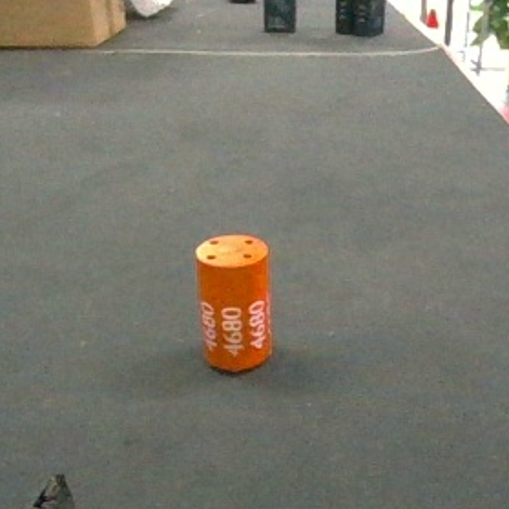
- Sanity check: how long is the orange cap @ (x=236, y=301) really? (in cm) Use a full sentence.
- At its longest, the orange cap @ (x=236, y=301) measures roughly 8.7 cm.
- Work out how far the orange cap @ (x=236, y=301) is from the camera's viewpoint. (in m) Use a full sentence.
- The z-distance from the camera to the orange cap @ (x=236, y=301) is 0.441 m.
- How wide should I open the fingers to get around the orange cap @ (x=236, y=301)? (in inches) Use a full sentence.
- The physical width of the orange cap @ (x=236, y=301) comes out to 1.7 in.
